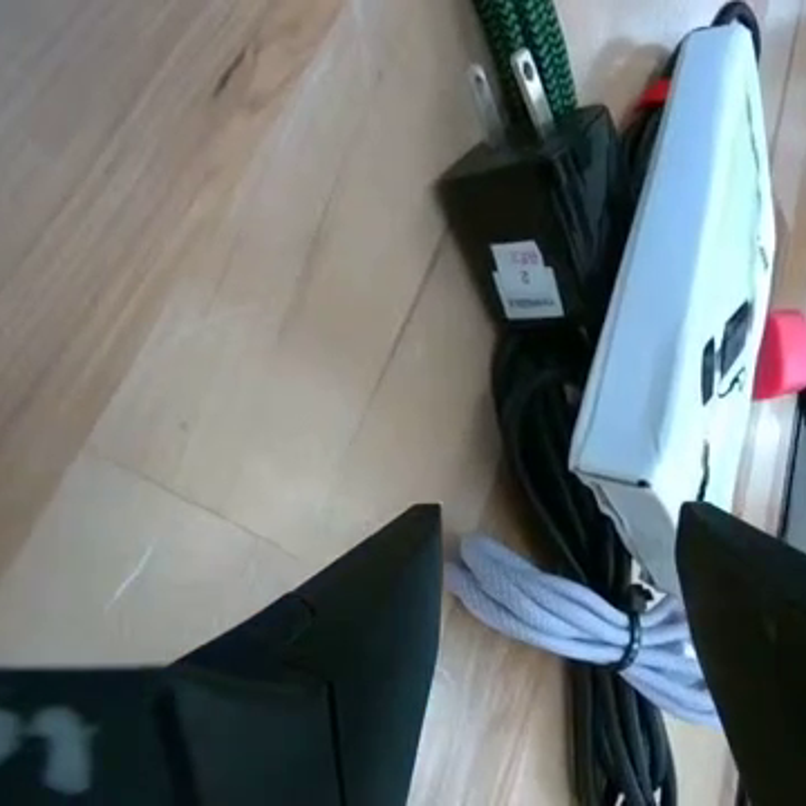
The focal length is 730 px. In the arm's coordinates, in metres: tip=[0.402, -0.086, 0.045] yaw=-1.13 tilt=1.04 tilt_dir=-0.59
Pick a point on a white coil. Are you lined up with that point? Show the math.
White coil: at (551, 616)
Spot straight below the gripper: (347, 528)
Error right in the picture ≈ 0.035 m
Error up in the picture ≈ -0.019 m
Picture right, in the arm's axes = (cos(yaw), sin(yaw)) = (cos(-1.13), sin(-1.13)) = (0.427, -0.904)
Picture up, in the arm's axes = (-sin(yaw), cos(yaw)) = (0.904, 0.427)
Move = error right × picture right + error up × picture up = 0.035 × (0.427, -0.904) + (-0.019) × (0.904, 0.427) = (-0.002, -0.040) m
New position = tip + move = (0.402, -0.086) + (-0.002, -0.040) = (0.400, -0.126) m
Length of the move = √((-0.002)² + (-0.040)²) = 0.040 m
Lined up (within 0.02 m)? 0.040 ≥ 0.02, so no
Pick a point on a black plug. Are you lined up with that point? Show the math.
Black plug: at (531, 213)
Spot straight below the gripper: (347, 528)
Error right in the picture ≈ 0.023 m
Error up in the picture ≈ 0.062 m
Picture right, in the arm's axes = (cos(yaw), sin(yaw)) = (cos(-1.13), sin(-1.13)) = (0.427, -0.904)
Picture up, in the arm's axes = (-sin(yaw), cos(yaw)) = (0.904, 0.427)
Move = error right × picture right + error up × picture up = 0.023 × (0.427, -0.904) + 0.062 × (0.904, 0.427) = (0.066, 0.006) m
New position = tip + move = (0.402, -0.086) + (0.066, 0.006) = (0.468, -0.080) m
Length of the move = √(0.066² + 0.006²) = 0.066 m
Lined up (within 0.02 m)? 0.066 ≥ 0.02, so no
